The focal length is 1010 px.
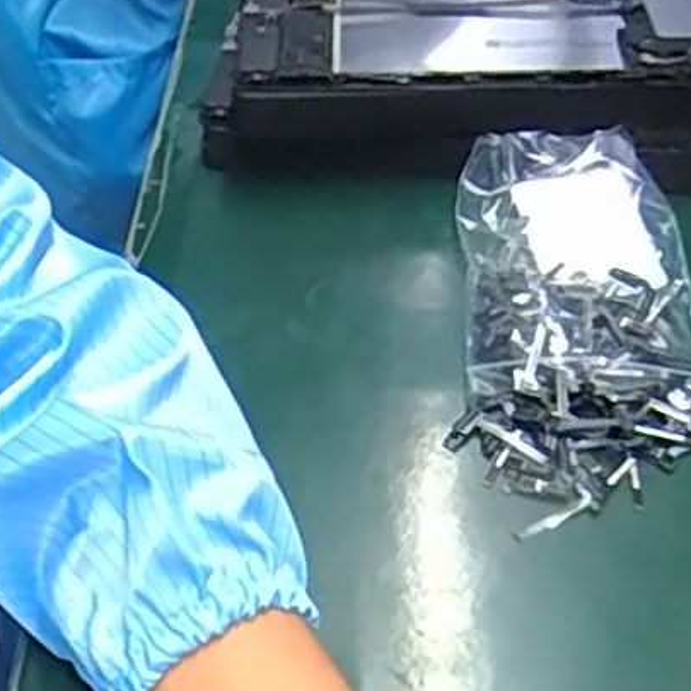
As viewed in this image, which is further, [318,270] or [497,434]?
[318,270]

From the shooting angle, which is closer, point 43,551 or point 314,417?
point 43,551

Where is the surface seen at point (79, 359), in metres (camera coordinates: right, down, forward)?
(-0.086, 0.004, 0.324)

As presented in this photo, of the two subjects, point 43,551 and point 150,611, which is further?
point 43,551

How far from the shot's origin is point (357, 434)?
15.18 inches

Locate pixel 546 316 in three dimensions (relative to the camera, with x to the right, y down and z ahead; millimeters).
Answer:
(80, -12, 404)

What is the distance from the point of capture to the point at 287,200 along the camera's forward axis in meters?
0.478

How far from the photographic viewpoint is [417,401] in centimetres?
39.2

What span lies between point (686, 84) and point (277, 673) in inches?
12.74

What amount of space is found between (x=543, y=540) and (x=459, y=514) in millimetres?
30

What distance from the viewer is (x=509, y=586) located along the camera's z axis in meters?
0.344

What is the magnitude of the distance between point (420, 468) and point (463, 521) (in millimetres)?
26

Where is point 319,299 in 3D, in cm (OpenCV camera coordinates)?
(-1.1, -2.0, 43.5)

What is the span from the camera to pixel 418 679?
323 mm

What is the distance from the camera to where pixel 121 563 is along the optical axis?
11.29 inches

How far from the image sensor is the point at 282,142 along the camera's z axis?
0.474m

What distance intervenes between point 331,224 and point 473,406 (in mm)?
125

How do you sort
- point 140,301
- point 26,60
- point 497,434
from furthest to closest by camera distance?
1. point 26,60
2. point 497,434
3. point 140,301

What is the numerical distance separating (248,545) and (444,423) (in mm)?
118

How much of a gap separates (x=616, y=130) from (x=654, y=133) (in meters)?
0.022

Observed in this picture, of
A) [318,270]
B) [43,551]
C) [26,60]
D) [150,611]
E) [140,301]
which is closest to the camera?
[150,611]

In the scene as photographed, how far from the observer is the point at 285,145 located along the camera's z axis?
1.550ft

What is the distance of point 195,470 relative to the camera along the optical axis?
0.292 metres
